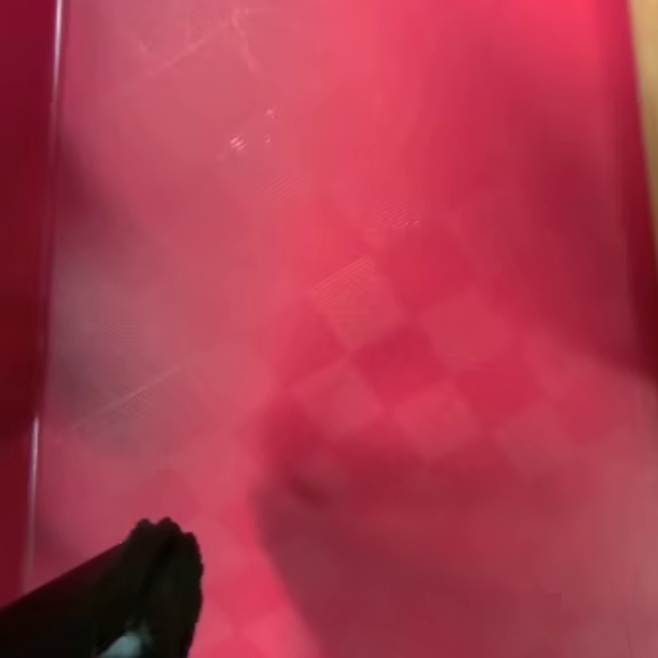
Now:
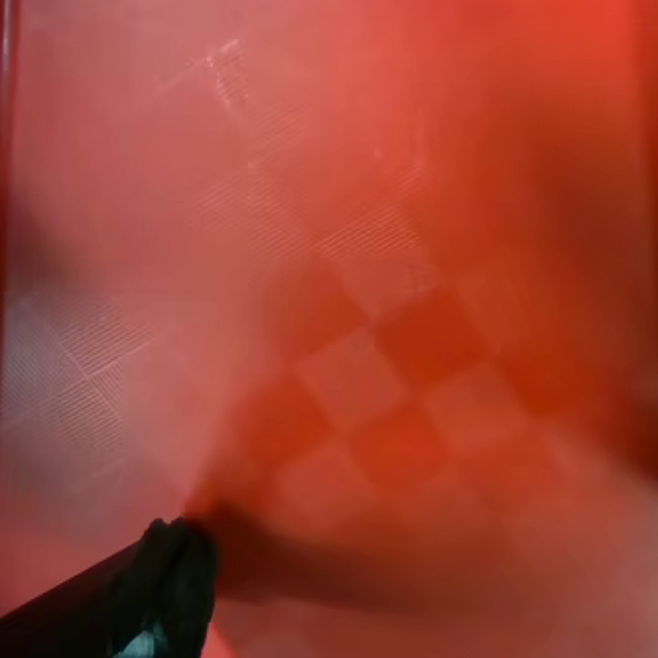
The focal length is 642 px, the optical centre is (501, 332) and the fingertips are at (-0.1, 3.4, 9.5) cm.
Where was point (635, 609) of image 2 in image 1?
[609, 508]
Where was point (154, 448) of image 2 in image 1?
[186, 367]
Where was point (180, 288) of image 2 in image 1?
[207, 225]
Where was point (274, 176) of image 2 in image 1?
[290, 121]
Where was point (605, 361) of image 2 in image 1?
[576, 280]
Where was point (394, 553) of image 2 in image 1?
[398, 461]
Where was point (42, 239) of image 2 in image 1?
[87, 182]
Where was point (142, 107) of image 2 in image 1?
[177, 61]
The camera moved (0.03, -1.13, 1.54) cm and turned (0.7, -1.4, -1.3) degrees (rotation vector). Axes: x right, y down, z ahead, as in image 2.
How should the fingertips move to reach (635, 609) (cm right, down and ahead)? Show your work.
In image 1: (609, 508)
Lens distortion: small
Without the rotation = (609, 508) rotated by (-0.7, 1.4, 1.3) degrees = (621, 520)
Disparity in y = 520 − 609 = -89 px
Pixels from centre = 520 − 332 = 188 px
Depth = (focal length × move down − pixels from centre × move ahead) / disparity = (642 × (-1.13) − 188 × 1.54) / (-89) = (-725.46 − 289.52) / (-89) = -1014.98 / (-89) = 11.4 cm
Right of the camera = (x − centre x) × depth / focal length = (635 − 501) × 11.4 / 642 = 2.4 cm
Down from the camera = (y − centre y) × depth / focal length = (609 − 332) × 11.4 / 642 = 4.9 cm
Offset = (right, down, depth) − fingertips = (2.4, 4.9, 11.4) − (-0.1, 3.4, 9.5) = (2.5, 1.5, 1.9) cm
If I closed now, would that point be between the fingertips? no
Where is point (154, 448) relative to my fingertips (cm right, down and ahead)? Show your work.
In image 1: (186, 367)
Lens distortion: small
Without the rotation = (186, 367) rotated by (-0.7, 1.4, 1.3) degrees = (204, 368)
Disparity in y = 368 − 448 = -80 px
Pixels from centre = 368 − 332 = 36 px
Depth = (focal length × move down − pixels from centre × move ahead) / disparity = (642 × (-1.13) − 36 × 1.54) / (-80) = (-725.46 − 55.44) / (-80) = -780.9 / (-80) = 9.8 cm
Right of the camera = (x − centre x) × depth / focal length = (154 − 501) × 9.8 / 642 = -5.3 cm
Down from the camera = (y − centre y) × depth / focal length = (448 − 332) × 9.8 / 642 = 1.8 cm
Offset = (right, down, depth) − fingertips = (-5.3, 1.8, 9.8) − (-0.1, 3.4, 9.5) = (-5.2, -1.6, 0.3) cm
If I closed now, would that point be between the fingertips? no
